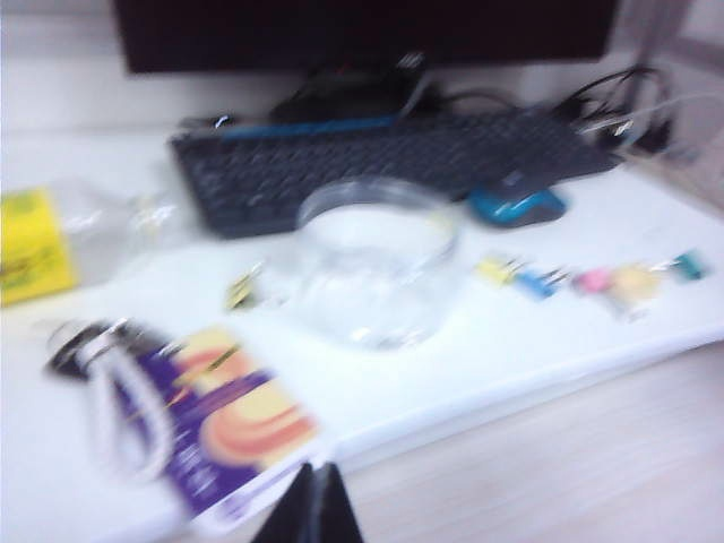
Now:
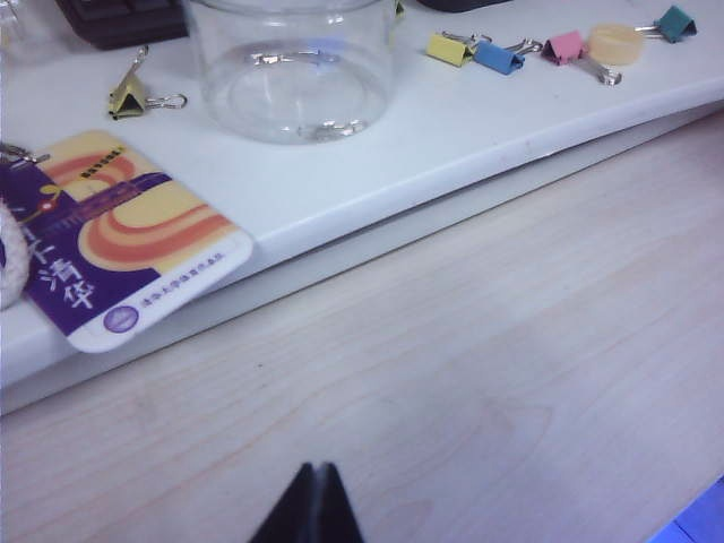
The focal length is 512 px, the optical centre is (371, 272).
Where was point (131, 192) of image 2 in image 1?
[245, 388]
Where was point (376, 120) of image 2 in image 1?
[432, 334]
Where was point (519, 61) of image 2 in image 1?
[550, 292]
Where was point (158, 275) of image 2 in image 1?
[262, 470]
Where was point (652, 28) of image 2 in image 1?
[666, 269]
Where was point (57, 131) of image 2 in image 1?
[187, 317]
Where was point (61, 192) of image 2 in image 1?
[194, 382]
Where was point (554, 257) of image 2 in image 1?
[573, 466]
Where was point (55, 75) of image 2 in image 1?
[186, 261]
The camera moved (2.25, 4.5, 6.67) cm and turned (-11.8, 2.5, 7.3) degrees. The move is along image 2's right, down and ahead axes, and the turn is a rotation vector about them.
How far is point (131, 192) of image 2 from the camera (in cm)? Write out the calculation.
In image 1: (245, 388)
Lens distortion: small
With the camera's turn undone = (245, 388) rotated by (11.8, -2.5, -7.3) degrees = (234, 298)
Shift in y = 298 - 192 = 106 px
Pixels from centre = 298 - 272 = 26 px
Depth = (focal length * move down - pixels from centre * move ahead) / shift = (512 * 4.5 - 26 * 6.67) / 106 = (2304 - 173.42) / 106 = 2130.58 / 106 = 20.1 cm
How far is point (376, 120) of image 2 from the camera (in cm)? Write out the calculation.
In image 1: (432, 334)
Lens distortion: small
With the camera's turn undone = (432, 334) rotated by (11.8, -2.5, -7.3) degrees = (410, 222)
Shift in y = 222 - 120 = 102 px
Pixels from centre = 222 - 272 = -50 px
Depth = (focal length * move down - pixels from centre * move ahead) / shift = (512 * 4.5 - (-50) * 6.67) / 102 = (2304 - (-333.5)) / 102 = 2637.5 / 102 = 25.9 cm
